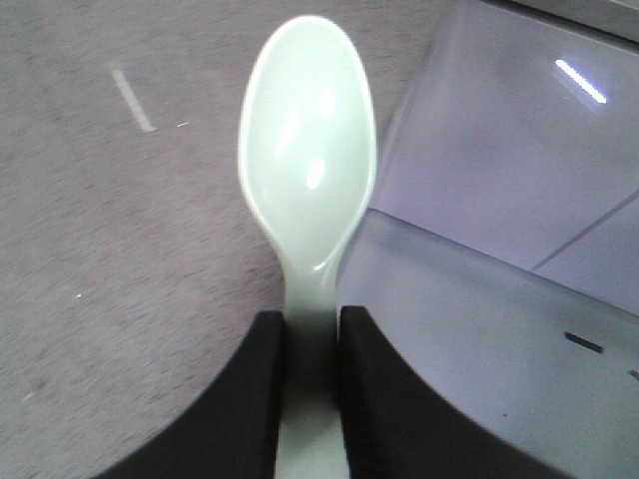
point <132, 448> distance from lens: 377 mm
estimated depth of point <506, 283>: 1270 mm
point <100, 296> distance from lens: 432 mm
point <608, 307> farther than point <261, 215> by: 1121 mm
